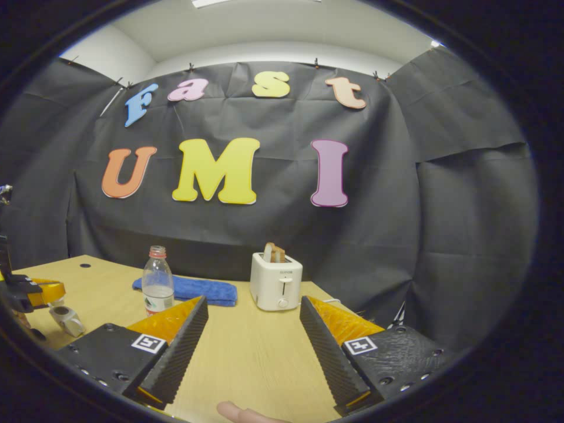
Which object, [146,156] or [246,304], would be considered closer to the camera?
[246,304]

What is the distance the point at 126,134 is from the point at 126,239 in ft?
2.385

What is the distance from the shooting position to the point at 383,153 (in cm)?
71.1

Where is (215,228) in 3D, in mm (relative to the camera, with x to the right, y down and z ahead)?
(-262, 78, 706)

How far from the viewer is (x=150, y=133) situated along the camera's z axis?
0.753 m

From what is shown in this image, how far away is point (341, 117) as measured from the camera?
755mm

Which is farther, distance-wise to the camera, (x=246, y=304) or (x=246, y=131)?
(x=246, y=131)

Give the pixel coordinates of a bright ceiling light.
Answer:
[208,0]

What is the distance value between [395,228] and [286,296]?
54.2cm

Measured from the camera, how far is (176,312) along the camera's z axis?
3.94 inches

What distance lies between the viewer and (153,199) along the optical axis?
69.6 cm

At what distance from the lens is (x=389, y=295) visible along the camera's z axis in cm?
66.6

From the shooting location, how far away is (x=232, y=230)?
27.97 inches

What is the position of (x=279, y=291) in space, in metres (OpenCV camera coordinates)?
(-0.002, 0.253, 0.487)

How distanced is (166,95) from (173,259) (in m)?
1.095

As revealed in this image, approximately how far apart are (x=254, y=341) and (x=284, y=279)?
210mm

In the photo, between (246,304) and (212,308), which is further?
(246,304)

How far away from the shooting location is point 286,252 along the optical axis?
733 millimetres
